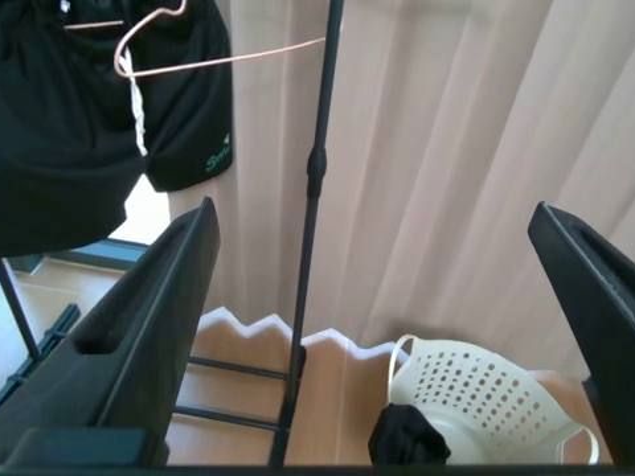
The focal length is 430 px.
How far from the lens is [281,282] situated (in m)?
1.401

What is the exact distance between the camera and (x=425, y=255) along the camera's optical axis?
120.2 centimetres

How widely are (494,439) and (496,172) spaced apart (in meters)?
0.755

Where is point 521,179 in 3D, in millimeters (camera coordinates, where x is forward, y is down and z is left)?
(984, -140, -484)

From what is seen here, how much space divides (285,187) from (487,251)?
22.66 inches

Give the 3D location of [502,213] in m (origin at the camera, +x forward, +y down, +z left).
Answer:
(1.049, -0.062, -0.464)

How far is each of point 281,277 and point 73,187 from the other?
74.0 centimetres

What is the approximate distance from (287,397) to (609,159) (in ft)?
3.378

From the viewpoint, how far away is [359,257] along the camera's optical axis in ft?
4.137

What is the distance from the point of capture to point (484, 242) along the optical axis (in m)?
1.111

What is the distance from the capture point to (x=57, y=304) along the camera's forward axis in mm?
1487

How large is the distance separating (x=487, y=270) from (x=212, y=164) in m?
0.784

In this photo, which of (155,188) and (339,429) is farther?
(339,429)

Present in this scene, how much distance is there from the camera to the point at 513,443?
1.105 metres

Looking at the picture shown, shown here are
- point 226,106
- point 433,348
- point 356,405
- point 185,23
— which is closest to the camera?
point 185,23

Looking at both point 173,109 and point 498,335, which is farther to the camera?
point 498,335

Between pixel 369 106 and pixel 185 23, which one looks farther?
pixel 369 106

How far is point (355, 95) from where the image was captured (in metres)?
0.937

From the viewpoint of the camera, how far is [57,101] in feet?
2.225

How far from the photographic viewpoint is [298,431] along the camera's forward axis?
1.228 metres

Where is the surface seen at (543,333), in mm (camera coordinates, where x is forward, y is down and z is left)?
(1334, 310, -728)

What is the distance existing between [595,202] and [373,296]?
0.642 meters

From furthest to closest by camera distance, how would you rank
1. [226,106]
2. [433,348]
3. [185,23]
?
[433,348] > [226,106] > [185,23]
